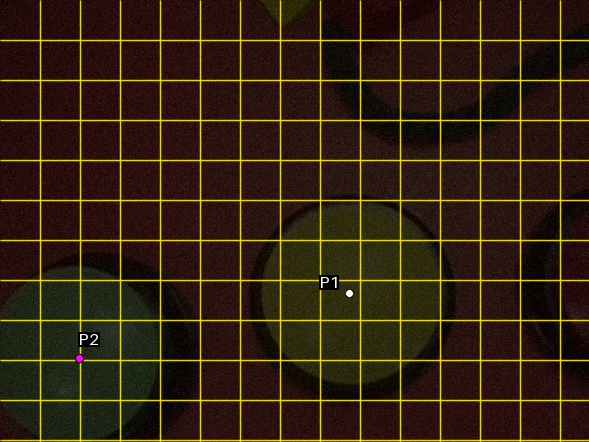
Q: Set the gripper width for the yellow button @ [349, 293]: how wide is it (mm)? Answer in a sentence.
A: It's about 78 millimetres across.
